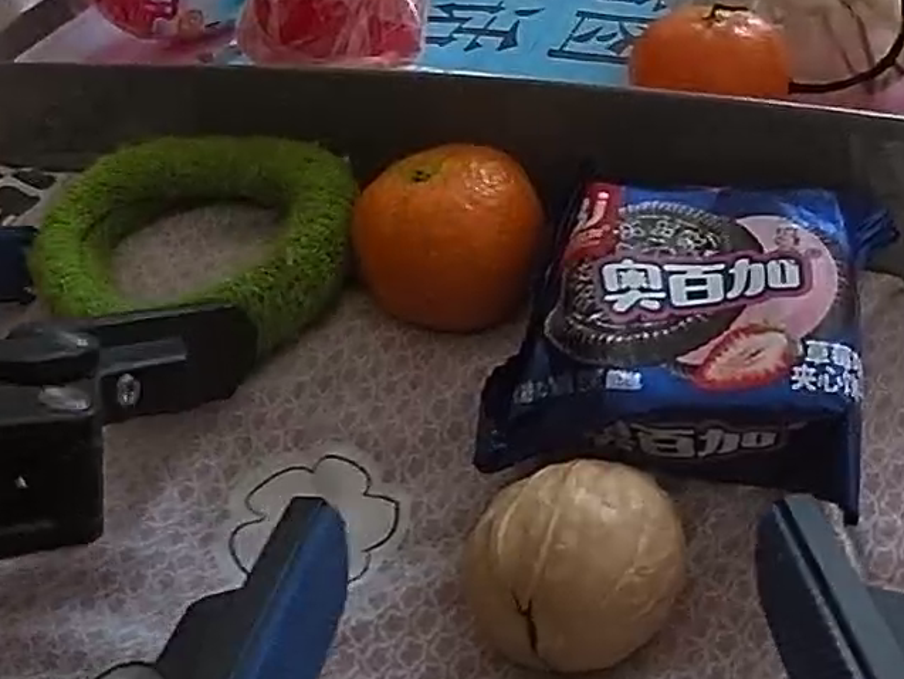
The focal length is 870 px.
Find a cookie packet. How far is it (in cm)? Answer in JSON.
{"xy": [687, 347], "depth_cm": 13.7}
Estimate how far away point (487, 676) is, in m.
0.123
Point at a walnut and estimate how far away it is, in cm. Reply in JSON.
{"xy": [574, 567], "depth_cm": 11.5}
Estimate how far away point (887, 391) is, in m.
0.156
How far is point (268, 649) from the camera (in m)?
0.083
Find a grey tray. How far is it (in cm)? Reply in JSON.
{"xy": [481, 112], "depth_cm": 18.2}
